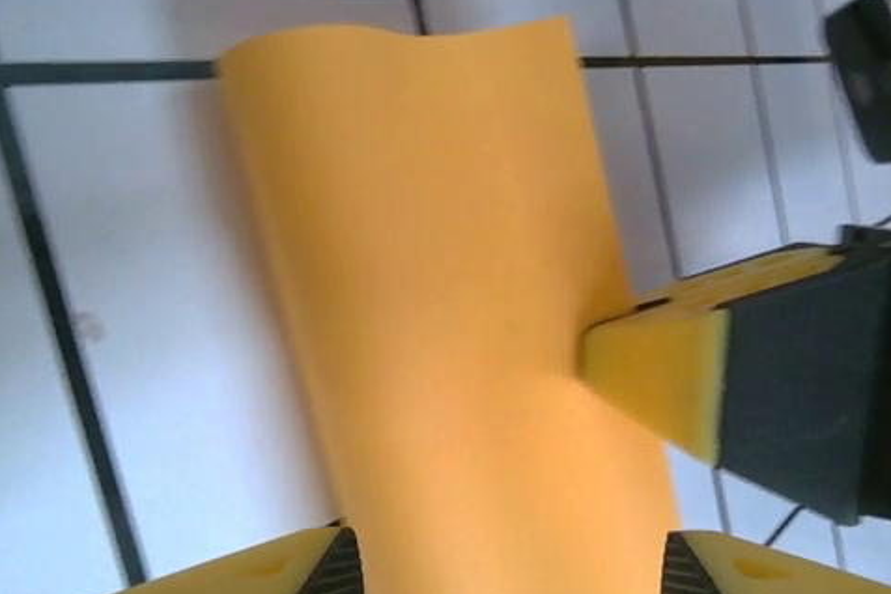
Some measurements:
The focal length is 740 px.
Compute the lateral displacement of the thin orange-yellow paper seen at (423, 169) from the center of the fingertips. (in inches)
left 0.7 inches
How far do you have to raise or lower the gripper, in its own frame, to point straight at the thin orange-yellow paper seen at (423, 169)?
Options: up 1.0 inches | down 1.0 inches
up 1.0 inches
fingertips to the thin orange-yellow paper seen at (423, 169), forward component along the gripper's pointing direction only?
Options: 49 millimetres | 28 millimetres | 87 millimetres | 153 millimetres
87 millimetres
